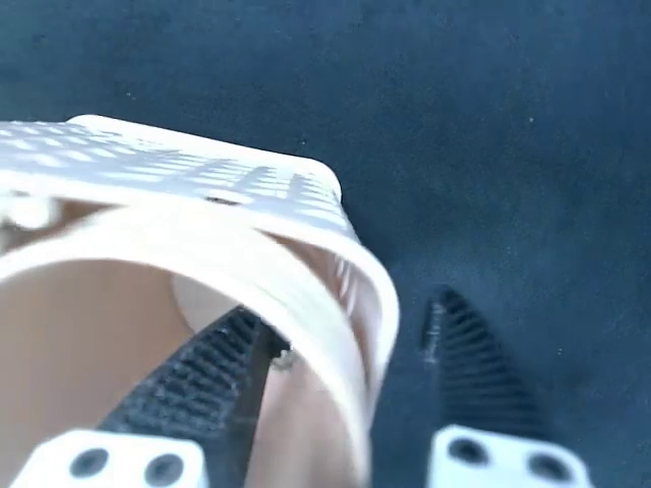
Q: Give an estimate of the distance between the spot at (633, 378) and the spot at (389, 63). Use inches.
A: Just about 9.8 inches.
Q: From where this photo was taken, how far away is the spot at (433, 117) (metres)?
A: Approximately 0.250 metres.
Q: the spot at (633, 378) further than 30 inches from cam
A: No.
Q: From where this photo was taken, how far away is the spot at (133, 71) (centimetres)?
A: Somewhere near 23.4 centimetres.
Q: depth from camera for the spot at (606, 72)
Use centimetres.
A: 25.2 centimetres, roughly.
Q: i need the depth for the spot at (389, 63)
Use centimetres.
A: 24.3 centimetres.
